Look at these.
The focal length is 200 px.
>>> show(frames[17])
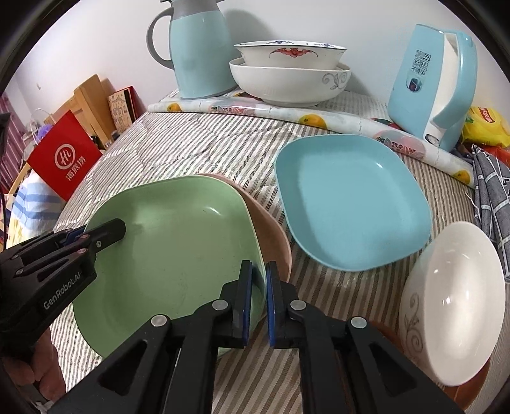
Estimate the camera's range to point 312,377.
Somewhere near 4.1 cm.
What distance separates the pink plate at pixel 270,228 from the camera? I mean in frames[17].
Roughly 13.6 cm.
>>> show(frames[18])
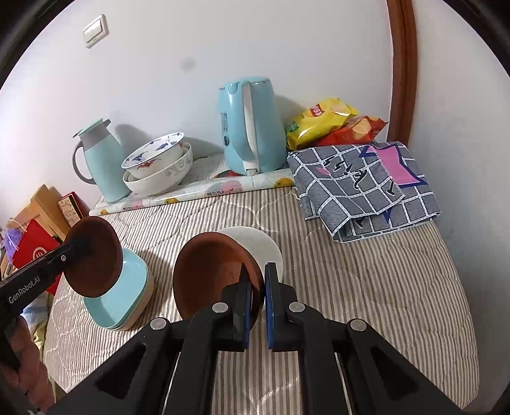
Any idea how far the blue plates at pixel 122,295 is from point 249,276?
The distance is about 30.4 cm.
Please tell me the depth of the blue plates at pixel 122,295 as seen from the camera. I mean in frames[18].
26.3 cm from the camera.
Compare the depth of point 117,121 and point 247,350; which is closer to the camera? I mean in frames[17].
The nearer one is point 247,350.
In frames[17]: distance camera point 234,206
It's 14.9 cm away.
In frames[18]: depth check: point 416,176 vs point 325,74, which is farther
Point 325,74, I'd say.
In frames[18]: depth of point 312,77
Estimated at 41.4 cm.
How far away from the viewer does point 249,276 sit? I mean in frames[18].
That's 9.9 cm.
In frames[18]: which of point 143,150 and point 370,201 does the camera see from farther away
Farther: point 143,150
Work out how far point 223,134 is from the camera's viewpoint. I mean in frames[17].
Point 223,134 sits about 25.1 cm away.
